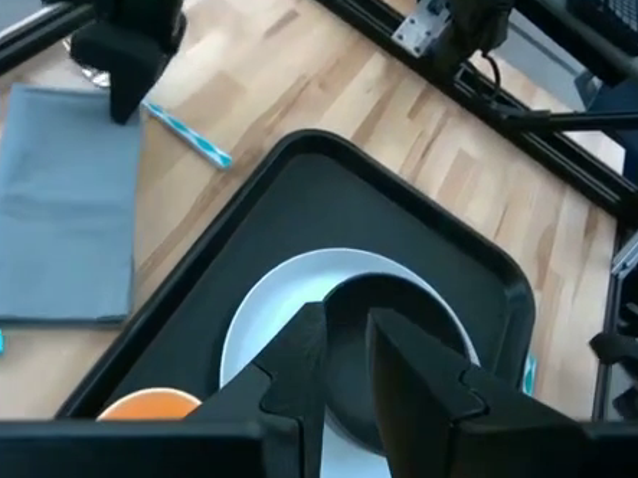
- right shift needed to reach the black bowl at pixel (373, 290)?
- yes
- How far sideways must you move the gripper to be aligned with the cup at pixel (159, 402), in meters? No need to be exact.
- Something like 0.11 meters left.
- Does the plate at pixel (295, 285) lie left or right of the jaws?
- Easy: left.
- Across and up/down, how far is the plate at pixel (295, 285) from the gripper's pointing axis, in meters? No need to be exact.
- It's 0.02 meters left and 0.14 meters down in the gripper's frame.
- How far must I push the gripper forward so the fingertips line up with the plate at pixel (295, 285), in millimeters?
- 322 millimeters or so.
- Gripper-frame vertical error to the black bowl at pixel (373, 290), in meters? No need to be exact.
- The gripper should go 0.13 meters down.
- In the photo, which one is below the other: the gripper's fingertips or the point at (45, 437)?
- In the photo, the point at (45, 437) is below the gripper's fingertips.
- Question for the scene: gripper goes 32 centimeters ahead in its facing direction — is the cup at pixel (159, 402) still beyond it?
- no
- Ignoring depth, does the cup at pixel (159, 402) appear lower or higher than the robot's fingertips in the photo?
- In the photo, the cup at pixel (159, 402) appears lower than the robot's fingertips.
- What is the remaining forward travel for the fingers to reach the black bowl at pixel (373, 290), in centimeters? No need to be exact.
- Still 29 centimeters.
